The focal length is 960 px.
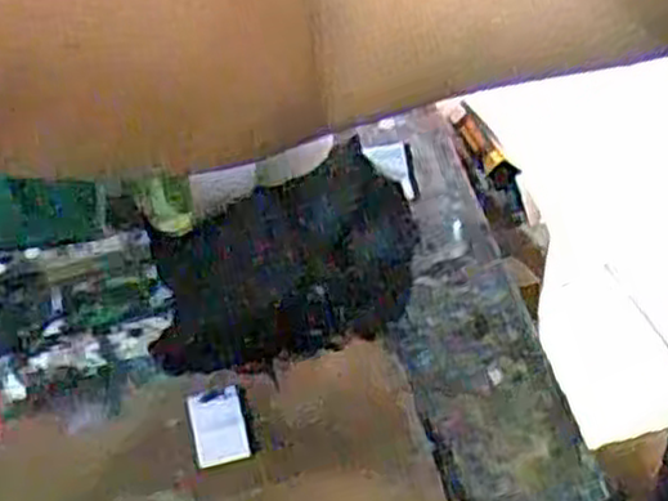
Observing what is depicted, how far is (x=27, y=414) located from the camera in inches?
21.24

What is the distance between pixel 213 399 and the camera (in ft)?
1.720

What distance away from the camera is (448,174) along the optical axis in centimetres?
61.3

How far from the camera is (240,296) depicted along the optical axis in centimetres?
57.2

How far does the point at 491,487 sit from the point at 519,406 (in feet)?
0.163

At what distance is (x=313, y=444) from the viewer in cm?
51.6

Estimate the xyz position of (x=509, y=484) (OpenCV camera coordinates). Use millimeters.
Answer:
(91, 122, 497)

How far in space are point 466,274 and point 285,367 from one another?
12.2 centimetres

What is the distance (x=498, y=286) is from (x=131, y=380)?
218 millimetres

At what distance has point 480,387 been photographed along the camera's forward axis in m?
0.530

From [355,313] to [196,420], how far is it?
10.8 centimetres

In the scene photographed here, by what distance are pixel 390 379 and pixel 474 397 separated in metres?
0.047

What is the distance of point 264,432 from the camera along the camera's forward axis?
0.520m

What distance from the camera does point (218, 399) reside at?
525 mm

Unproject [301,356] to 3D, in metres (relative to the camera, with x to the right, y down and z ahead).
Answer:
(-0.018, 0.059, 0.543)

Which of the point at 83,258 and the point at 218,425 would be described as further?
the point at 83,258

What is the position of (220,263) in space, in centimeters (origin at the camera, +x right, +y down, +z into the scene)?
(-6.8, 0.8, 58.0)

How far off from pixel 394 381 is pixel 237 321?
100mm

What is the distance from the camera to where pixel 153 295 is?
573 mm

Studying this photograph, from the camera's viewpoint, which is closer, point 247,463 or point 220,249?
point 247,463

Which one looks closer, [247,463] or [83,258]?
[247,463]
